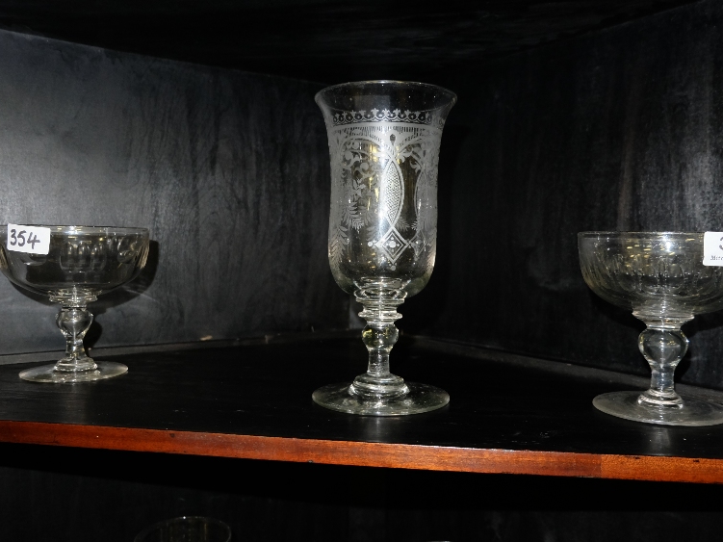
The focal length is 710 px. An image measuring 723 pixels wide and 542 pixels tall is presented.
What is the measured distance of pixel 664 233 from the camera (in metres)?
0.68

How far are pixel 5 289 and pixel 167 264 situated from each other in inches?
8.7

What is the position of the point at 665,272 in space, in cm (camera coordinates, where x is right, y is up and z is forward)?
(30, 0, 68)

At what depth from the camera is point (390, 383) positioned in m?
0.76

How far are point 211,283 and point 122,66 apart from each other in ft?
1.13

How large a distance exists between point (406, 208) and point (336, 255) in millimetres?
89

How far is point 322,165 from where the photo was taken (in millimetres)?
1207

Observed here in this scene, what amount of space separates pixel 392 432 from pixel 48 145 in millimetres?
653

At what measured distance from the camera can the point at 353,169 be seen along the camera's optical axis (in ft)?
2.38

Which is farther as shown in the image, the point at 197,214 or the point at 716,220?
the point at 197,214

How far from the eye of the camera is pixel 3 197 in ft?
3.13

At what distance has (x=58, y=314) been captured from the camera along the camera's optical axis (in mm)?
956

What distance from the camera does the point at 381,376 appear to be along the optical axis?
758 millimetres

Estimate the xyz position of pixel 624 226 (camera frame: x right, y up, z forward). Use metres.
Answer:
(0.33, 0.06, 0.89)

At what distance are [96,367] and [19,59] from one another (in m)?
0.43

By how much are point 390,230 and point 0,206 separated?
0.56 m

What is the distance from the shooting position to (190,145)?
1.09m

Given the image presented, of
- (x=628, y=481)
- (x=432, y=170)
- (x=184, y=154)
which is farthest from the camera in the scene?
(x=184, y=154)

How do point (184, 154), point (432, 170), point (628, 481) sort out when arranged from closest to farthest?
point (432, 170) → point (628, 481) → point (184, 154)

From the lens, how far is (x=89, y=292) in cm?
88

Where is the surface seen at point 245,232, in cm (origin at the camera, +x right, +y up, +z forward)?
(-19, 6, 114)

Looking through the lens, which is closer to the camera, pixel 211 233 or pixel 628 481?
pixel 628 481

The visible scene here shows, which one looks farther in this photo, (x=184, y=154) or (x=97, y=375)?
(x=184, y=154)
